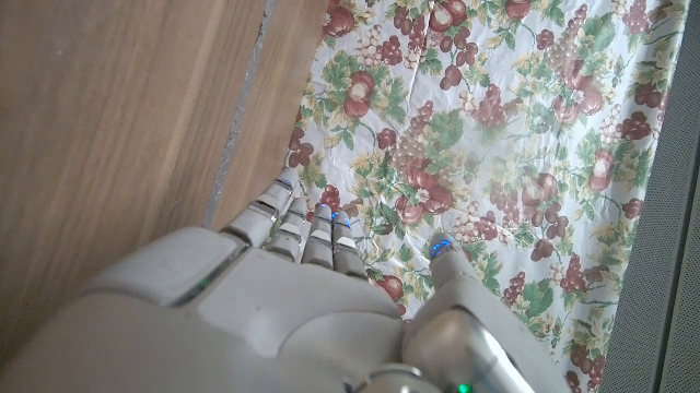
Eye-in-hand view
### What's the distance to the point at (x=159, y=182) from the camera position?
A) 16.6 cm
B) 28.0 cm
A) 16.6 cm

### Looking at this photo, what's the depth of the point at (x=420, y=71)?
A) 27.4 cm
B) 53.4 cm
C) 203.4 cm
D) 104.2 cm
B) 53.4 cm

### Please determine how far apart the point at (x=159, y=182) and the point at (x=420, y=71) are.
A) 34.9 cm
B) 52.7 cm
B) 52.7 cm

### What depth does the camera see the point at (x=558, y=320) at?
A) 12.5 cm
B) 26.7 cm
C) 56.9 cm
C) 56.9 cm

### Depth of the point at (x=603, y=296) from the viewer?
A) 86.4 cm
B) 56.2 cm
B) 56.2 cm

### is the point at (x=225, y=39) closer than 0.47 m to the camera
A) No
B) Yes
B) Yes

